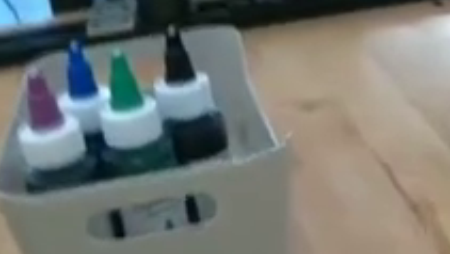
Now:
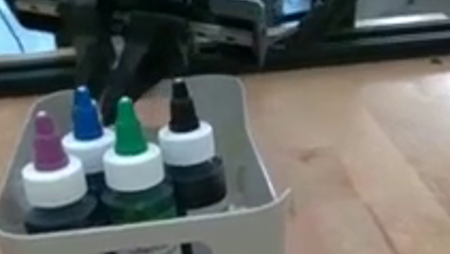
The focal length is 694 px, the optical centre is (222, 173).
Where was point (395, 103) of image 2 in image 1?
[398, 47]
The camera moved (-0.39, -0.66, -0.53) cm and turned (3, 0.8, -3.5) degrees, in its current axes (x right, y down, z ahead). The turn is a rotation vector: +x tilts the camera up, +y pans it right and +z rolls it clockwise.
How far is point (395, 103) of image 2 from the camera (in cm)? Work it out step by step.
Match in image 1: (398, 47)
Lens distortion: small
Without the rotation = (398, 47) rotated by (-3, -0.8, 3.5) degrees = (393, 95)
Shift in y = 95 − 103 = -8 px, too small to triangulate
Depth ≈ 64.0 cm
